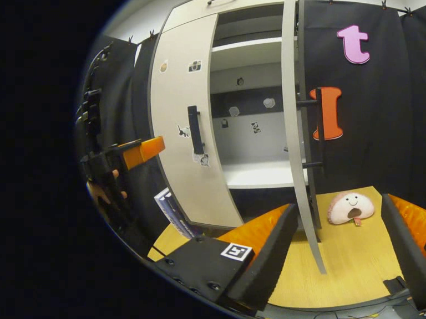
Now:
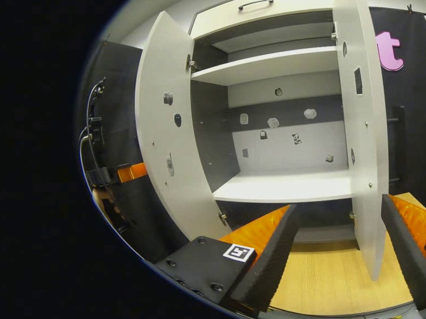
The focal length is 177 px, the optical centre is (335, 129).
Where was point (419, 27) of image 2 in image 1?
[391, 22]
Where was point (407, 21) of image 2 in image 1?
[379, 16]
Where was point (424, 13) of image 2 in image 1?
[398, 9]
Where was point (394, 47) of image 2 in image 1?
[362, 41]
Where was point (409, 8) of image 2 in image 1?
[383, 3]
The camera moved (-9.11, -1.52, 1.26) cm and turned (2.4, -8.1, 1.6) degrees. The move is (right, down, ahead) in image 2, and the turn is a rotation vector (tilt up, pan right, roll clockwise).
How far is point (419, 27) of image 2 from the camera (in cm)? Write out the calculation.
In image 1: (391, 22)
Lens distortion: too large to triangulate
Estimated depth ~ 110.3 cm
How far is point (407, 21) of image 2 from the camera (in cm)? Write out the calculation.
In image 1: (379, 16)
Lens distortion: too large to triangulate
Estimated depth ~ 108.0 cm
